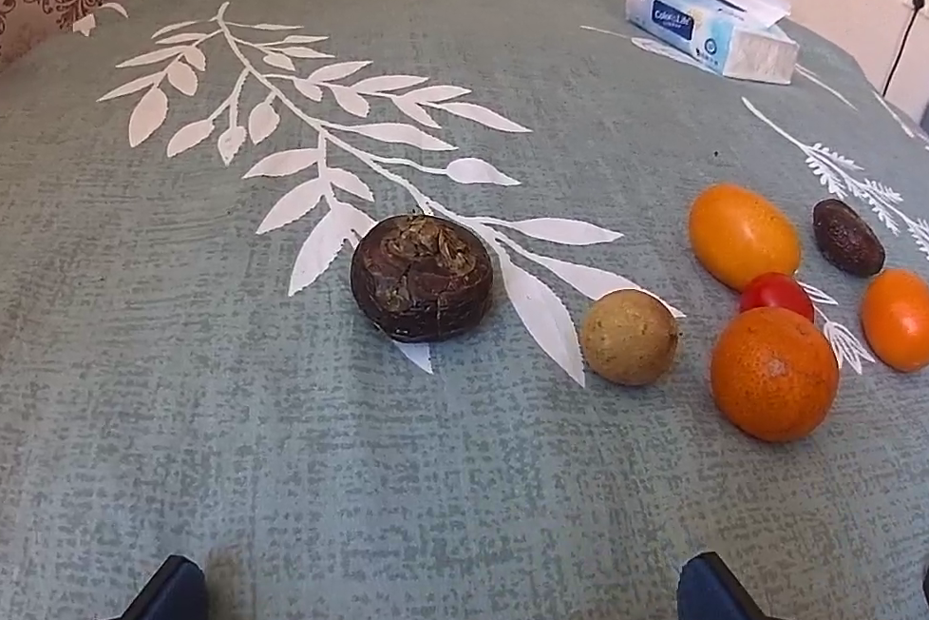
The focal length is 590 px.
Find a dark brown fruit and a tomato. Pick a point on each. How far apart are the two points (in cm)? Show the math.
Dark brown fruit: at (420, 275), depth ≈ 15.3 cm
Tomato: at (773, 288), depth ≈ 16.9 cm
Offset across the image ≈ 11.5 cm
Depth offset = 16.9 - 15.3 = 1.6 cm
Total distance = √(offset across the image² + depth offset²) = √(11.5² + 1.6²) = 11.6 cm
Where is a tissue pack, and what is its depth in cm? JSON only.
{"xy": [673, 9], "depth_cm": 35.9}
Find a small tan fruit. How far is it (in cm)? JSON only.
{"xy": [631, 336], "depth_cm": 15.0}
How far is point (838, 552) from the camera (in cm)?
13.0
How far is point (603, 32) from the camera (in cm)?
36.4
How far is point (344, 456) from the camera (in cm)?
13.6
